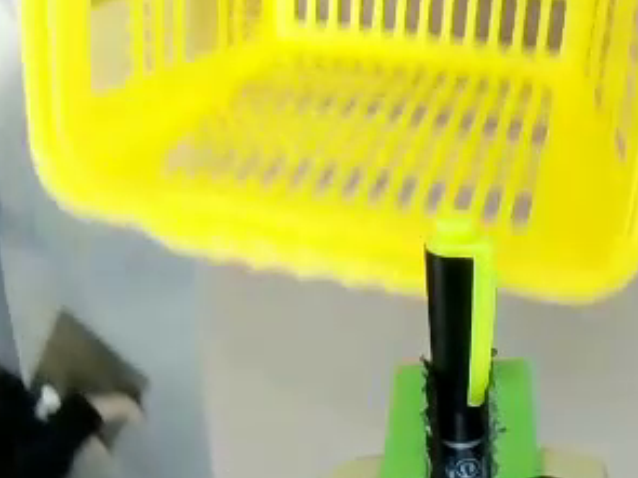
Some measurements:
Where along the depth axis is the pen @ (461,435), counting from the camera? About 5.4 inches
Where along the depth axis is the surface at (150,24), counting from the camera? About 14.3 inches
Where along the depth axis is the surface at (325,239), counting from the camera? About 12.0 inches
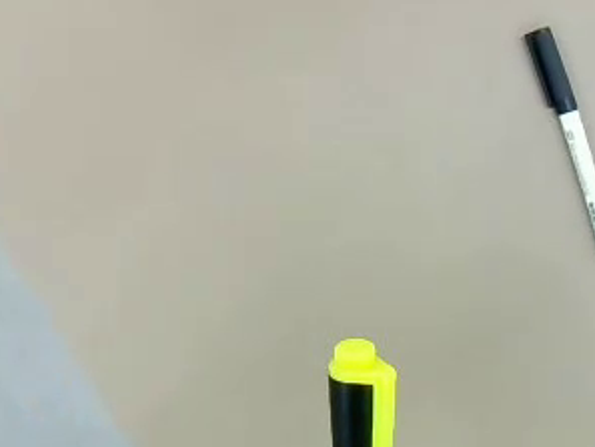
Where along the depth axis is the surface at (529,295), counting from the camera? About 16.1 inches
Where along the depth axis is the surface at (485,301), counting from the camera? About 16.2 inches
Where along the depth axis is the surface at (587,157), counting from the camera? About 15.4 inches
